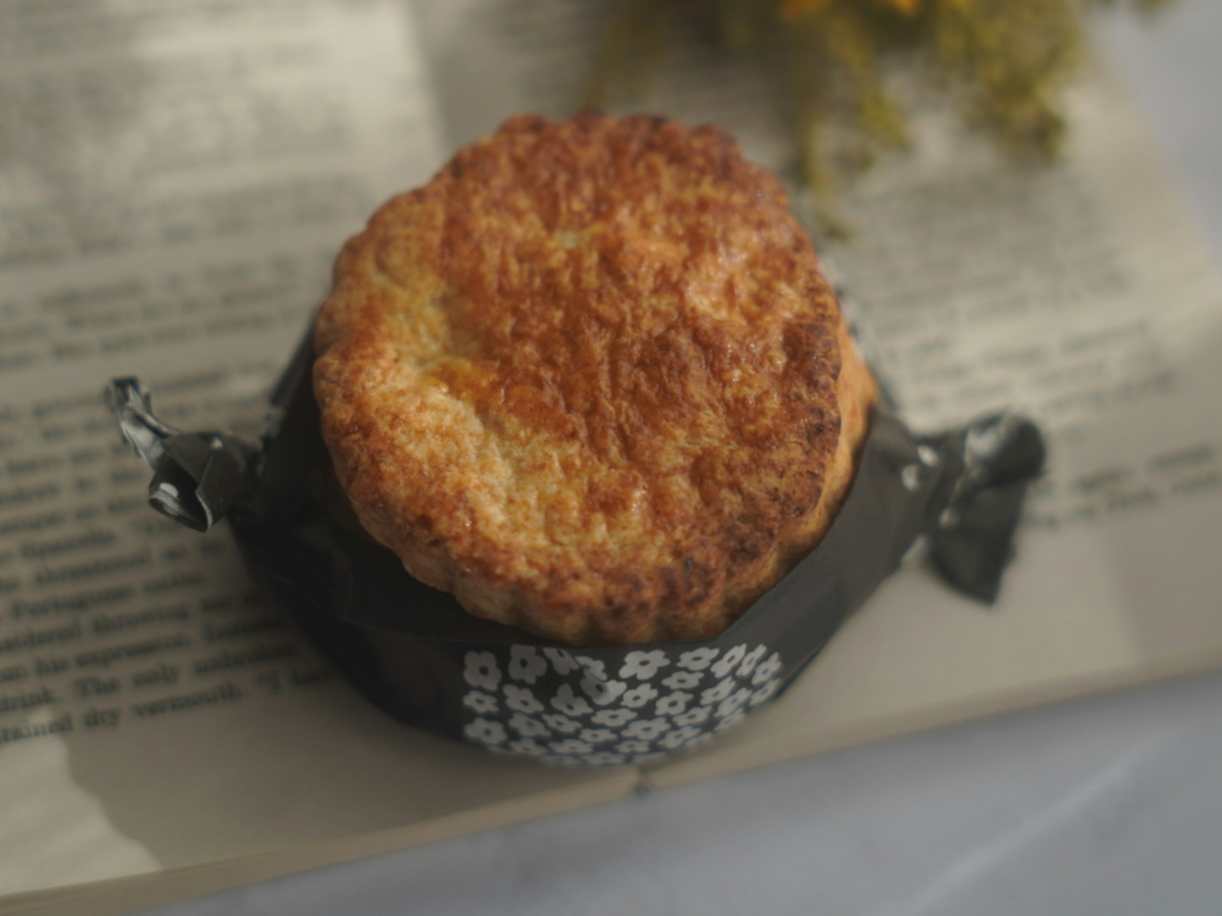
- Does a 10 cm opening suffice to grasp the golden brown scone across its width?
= Yes
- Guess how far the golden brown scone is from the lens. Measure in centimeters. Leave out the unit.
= 17.1
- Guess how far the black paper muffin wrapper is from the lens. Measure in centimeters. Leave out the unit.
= 17.1
